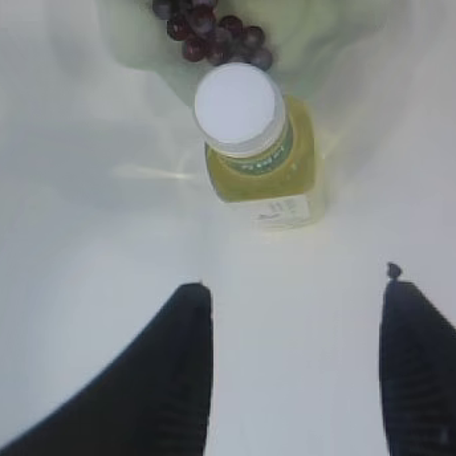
In a depth map from this camera where larger values mean farther, would the dark grape at x=195, y=48 have a smaller value than the bottle at x=263, y=163?
no

If detections are sorted by top-left-origin y in ascending order, which comes first, the dark grape at x=195, y=48 or the bottle at x=263, y=163?
the dark grape

Moving your eyes downward from the top of the picture, which do you hit first: the dark grape at x=195, y=48 or the bottle at x=263, y=163?
the dark grape

If the rule is 'grab the bottle at x=263, y=163 unless it is farther from the camera than the dark grape at x=195, y=48', should the bottle at x=263, y=163 be grabbed?
yes

If the dark grape at x=195, y=48 were slid left in the camera's view with the gripper held still, would the two get closer?
no

